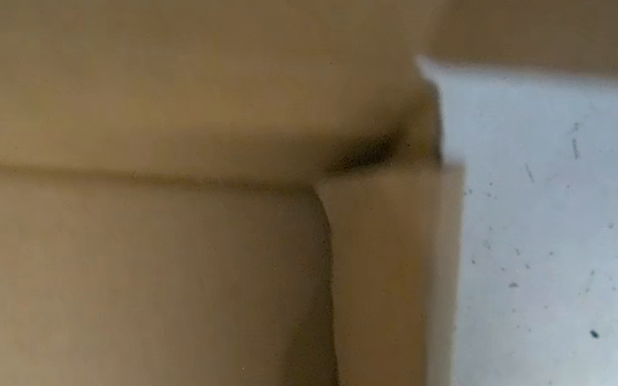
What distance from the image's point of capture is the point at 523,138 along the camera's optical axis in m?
0.128

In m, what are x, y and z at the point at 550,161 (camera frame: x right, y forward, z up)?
(0.066, 0.129, 0.008)

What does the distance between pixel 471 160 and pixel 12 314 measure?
0.388 ft

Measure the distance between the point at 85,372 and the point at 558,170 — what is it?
0.430 ft

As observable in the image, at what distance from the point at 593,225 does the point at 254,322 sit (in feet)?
0.315

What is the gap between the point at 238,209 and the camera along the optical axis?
0.117 metres

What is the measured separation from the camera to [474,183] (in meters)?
0.126

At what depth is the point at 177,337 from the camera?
0.372 ft

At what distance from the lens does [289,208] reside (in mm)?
118

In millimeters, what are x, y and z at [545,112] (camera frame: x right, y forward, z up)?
(64, 129, 20)

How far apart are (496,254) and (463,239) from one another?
0.034ft

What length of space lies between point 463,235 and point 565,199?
0.031 m

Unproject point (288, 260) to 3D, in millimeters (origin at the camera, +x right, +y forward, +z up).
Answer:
(-5, 117, -16)

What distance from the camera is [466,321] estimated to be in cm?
12.4

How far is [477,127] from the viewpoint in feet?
0.415

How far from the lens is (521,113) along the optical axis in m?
0.128

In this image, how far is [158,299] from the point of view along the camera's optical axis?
0.371ft
